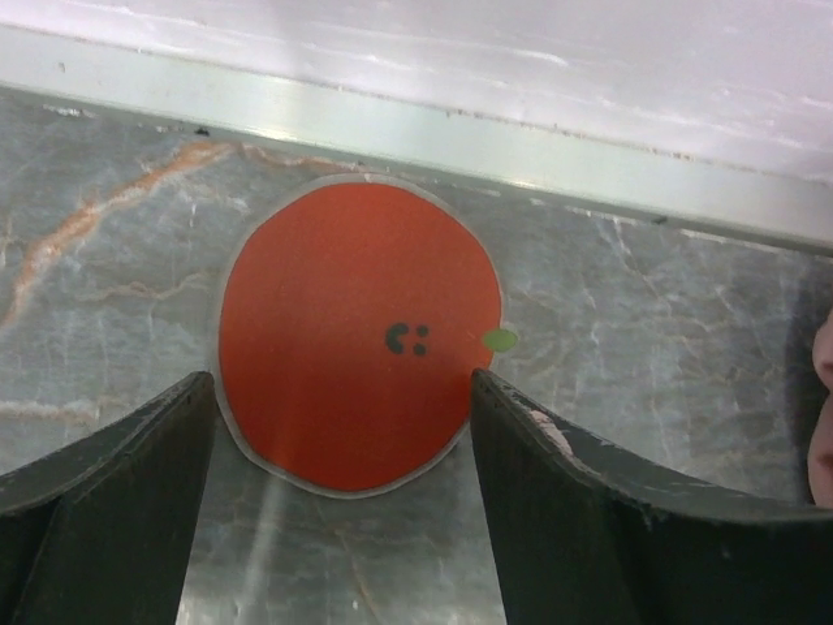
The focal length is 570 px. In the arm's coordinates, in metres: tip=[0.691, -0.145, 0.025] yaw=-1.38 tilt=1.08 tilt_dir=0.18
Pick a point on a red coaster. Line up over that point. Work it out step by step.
Red coaster: pixel (363, 305)
Spot straight below the gripper: (339, 385)
Offset right in the picture: about 0.006 m
Offset up in the picture: about 0.021 m
Picture right, in the arm's axes = (cos(yaw), sin(yaw)) = (cos(-1.38), sin(-1.38)) = (0.190, -0.982)
Picture up, in the arm's axes = (-sin(yaw), cos(yaw)) = (0.982, 0.190)
Move = offset right * picture right + offset up * picture up = 0.006 * (0.190, -0.982) + 0.021 * (0.982, 0.190) = (0.022, -0.002) m
Target = tip + move = (0.691, -0.145) + (0.022, -0.002) = (0.713, -0.147) m
Distance to move = sqrt(0.022^2 + (-0.002)^2) = 0.022 m
Lined up before the move (within 0.02 m)? 0.022 >= 0.02, so no
